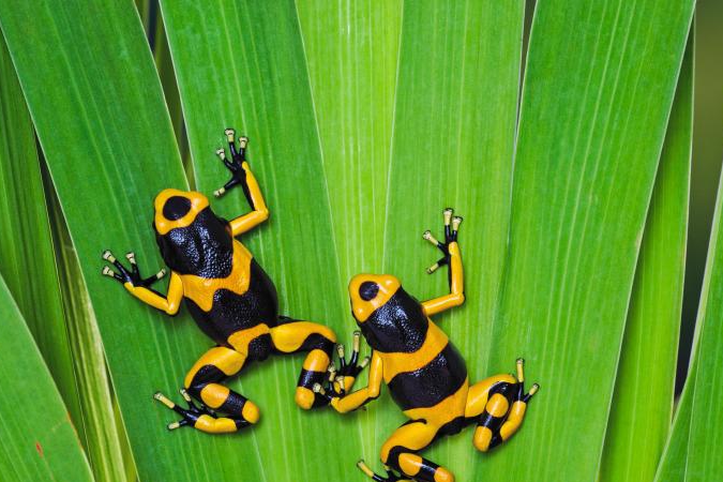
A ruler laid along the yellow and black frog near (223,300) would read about 2.2 in.
